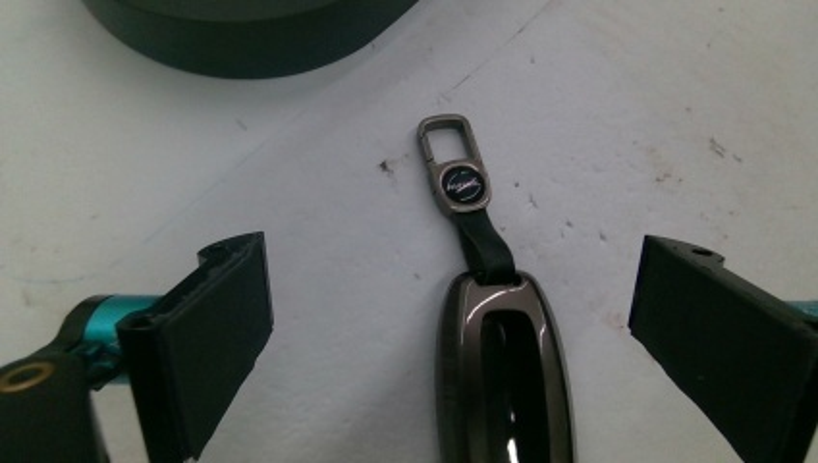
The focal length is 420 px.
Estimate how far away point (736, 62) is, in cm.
20.0
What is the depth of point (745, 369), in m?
0.07
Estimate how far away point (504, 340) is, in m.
0.13
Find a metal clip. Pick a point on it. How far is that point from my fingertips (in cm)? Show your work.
Where the fingertips would meet: at (444, 259), depth ≈ 11.4 cm
Metal clip: at (462, 188), depth ≈ 15.2 cm
Forward = object depth − fingertip depth = 15.2 − 11.4 = 3.8 cm
Right of the fingertips ≈ 1.0 cm
Down from the fingertips ≈ -2.3 cm
Distance = √(forward² + right² + down²) = √(3.8² + 1.0² + (-2.3)²) = 4.6 cm
